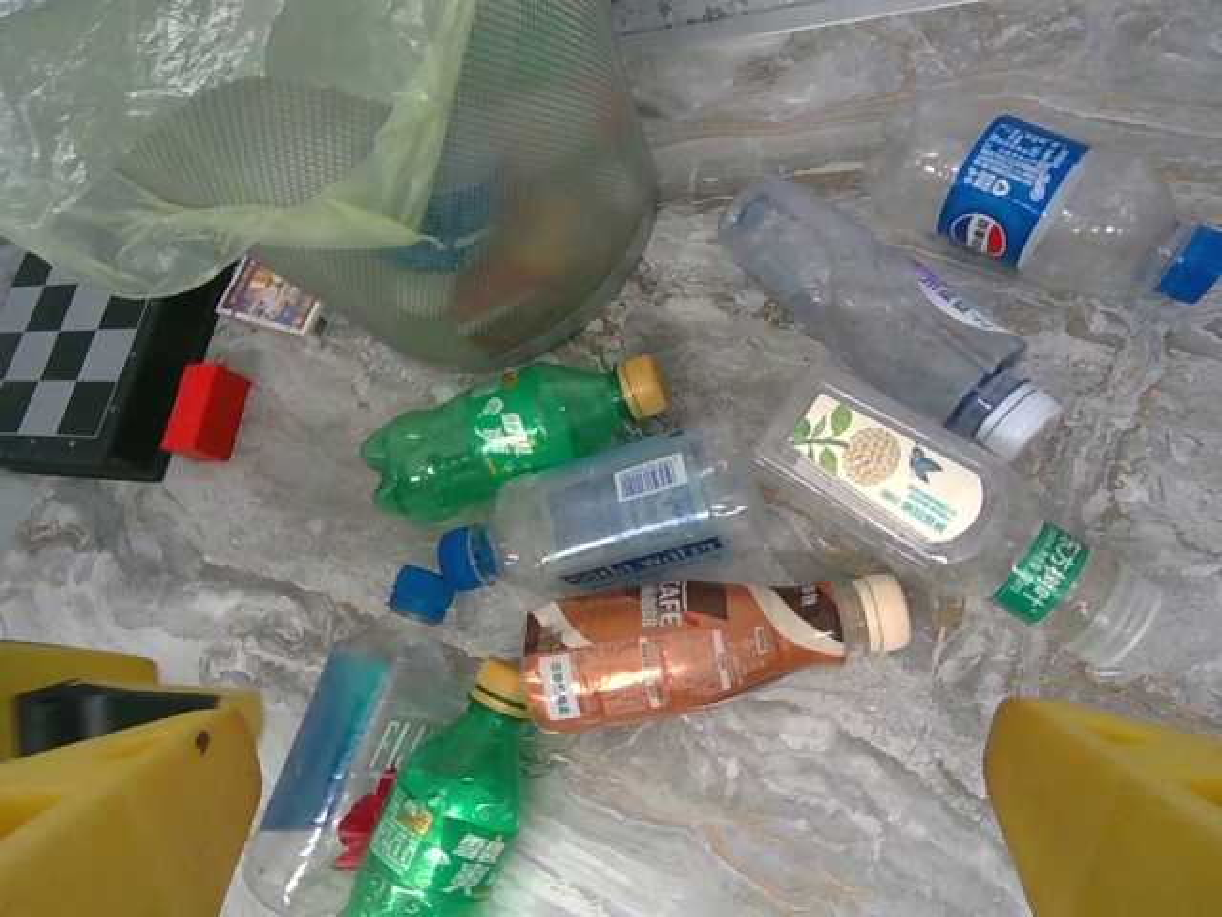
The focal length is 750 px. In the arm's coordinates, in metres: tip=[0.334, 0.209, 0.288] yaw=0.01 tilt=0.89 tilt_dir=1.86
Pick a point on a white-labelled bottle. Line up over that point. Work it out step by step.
White-labelled bottle: pixel (886, 469)
Where the gripper would land: (822, 763)
Offset right in the image ~ 0.044 m
Offset up in the image ~ 0.109 m
Image right, in the arm's axes = (cos(yaw), sin(yaw)) = (cos(0.01), sin(0.01)) = (1.000, 0.010)
Image up, in the arm's axes = (-sin(yaw), cos(yaw)) = (-0.010, 1.000)
Move = offset right * image right + offset up * image up = 0.044 * (1.000, 0.010) + 0.109 * (-0.010, 1.000) = (0.043, 0.109) m
Target = tip + move = (0.334, 0.209) + (0.043, 0.109) = (0.377, 0.318) m
Length of the move = sqrt(0.043**2 + 0.109**2) = 0.117 m
Lined up before moving (within 0.02 m)? 0.117 >= 0.02, so no
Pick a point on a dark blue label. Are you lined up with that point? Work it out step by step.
Dark blue label: pixel (1032, 199)
Where the gripper would land: (822, 763)
Offset right in the image ~ 0.123 m
Offset up in the image ~ 0.226 m
Image right, in the arm's axes = (cos(yaw), sin(yaw)) = (cos(0.01), sin(0.01)) = (1.000, 0.010)
Image up, in the arm's axes = (-sin(yaw), cos(yaw)) = (-0.010, 1.000)
Move = offset right * image right + offset up * image up = 0.123 * (1.000, 0.010) + 0.226 * (-0.010, 1.000) = (0.121, 0.227) m
Target = tip + move = (0.334, 0.209) + (0.121, 0.227) = (0.455, 0.436) m
Length of the move = sqrt(0.121**2 + 0.227**2) = 0.257 m
Lined up (within 0.02 m)? 0.257 >= 0.02, so no
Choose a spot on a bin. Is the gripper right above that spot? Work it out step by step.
Bin: pixel (480, 211)
Where the gripper would land: (822, 763)
Offset right in the image ~ -0.102 m
Offset up in the image ~ 0.220 m
Image right, in the arm's axes = (cos(yaw), sin(yaw)) = (cos(0.01), sin(0.01)) = (1.000, 0.010)
Image up, in the arm's axes = (-sin(yaw), cos(yaw)) = (-0.010, 1.000)
Move = offset right * image right + offset up * image up = -0.102 * (1.000, 0.010) + 0.220 * (-0.010, 1.000) = (-0.104, 0.219) m
Target = tip + move = (0.334, 0.209) + (-0.104, 0.219) = (0.230, 0.428) m
Length of the move = sqrt((-0.104)**2 + 0.219**2) = 0.242 m
Lined up (within 0.02 m)? 0.242 >= 0.02, so no
